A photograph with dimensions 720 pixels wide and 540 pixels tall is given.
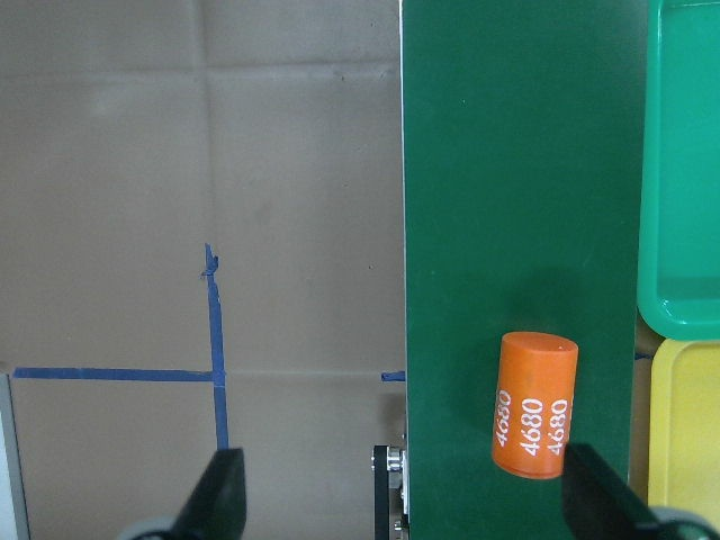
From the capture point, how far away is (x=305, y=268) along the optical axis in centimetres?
42.2

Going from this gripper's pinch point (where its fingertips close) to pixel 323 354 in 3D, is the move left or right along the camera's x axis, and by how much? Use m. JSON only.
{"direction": "left", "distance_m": 0.047}

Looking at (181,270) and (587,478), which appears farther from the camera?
(181,270)

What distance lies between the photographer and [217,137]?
1.354 feet

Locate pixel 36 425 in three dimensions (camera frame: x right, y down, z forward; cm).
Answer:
(-29.6, 14.3, 46.3)

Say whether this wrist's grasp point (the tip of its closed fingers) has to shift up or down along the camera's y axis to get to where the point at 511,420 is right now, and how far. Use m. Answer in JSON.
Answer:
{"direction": "down", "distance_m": 0.031}

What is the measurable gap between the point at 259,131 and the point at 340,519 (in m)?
0.334

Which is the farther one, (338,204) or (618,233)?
(338,204)

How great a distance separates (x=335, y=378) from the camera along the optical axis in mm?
433

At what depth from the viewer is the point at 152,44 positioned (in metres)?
0.407

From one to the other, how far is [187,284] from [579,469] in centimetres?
36.4

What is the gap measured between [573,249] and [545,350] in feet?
0.243

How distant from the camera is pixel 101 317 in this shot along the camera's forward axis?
1.455ft

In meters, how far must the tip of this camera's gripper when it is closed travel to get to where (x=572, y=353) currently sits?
0.180

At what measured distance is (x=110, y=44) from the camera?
410mm

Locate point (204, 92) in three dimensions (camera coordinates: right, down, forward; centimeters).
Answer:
(-12.8, -13.7, 40.8)

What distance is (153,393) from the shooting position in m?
0.449

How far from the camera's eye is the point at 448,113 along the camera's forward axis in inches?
12.79

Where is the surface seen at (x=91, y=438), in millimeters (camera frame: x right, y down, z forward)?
(-244, 153, 460)

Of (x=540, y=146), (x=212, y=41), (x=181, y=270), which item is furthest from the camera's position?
(x=181, y=270)

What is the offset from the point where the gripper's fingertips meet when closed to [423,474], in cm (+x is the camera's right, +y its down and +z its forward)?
(2.8, 8.3, 19.9)

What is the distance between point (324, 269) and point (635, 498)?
0.323 metres

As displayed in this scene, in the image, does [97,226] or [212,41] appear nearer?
[212,41]

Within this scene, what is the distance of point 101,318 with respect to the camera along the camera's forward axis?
1.455 ft

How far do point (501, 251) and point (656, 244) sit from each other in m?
0.127

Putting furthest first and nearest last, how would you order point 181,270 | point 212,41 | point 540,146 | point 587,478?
point 181,270
point 212,41
point 540,146
point 587,478

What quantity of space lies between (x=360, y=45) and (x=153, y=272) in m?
0.248
